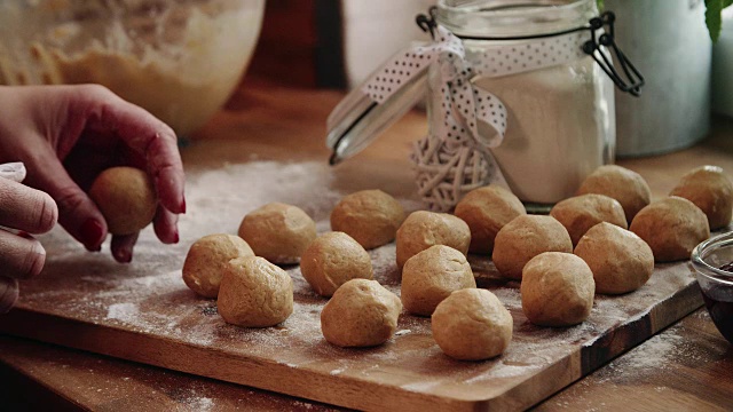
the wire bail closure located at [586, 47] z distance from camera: 30 inches
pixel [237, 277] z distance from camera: 27 inches
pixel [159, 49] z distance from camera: 36 inches
